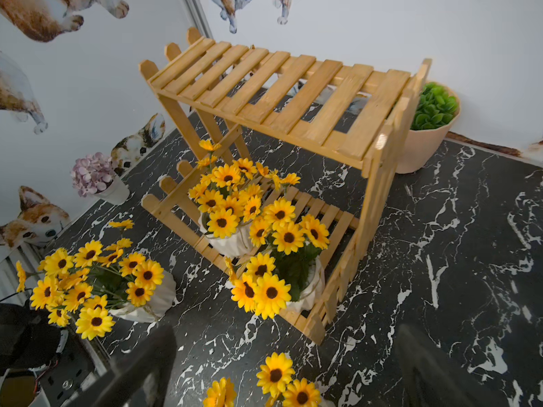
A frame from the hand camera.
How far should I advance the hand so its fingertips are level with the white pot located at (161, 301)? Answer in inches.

8.8 inches

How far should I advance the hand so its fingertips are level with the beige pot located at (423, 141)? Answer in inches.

13.1 inches

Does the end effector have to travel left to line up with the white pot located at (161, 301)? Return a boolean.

true

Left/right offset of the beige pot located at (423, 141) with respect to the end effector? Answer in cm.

right: 23.1 centimeters

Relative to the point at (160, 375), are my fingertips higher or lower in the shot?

higher

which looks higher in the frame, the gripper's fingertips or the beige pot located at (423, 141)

the beige pot located at (423, 141)

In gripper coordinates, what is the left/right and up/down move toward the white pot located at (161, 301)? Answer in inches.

left: 8.7 inches, down: 9.1 inches

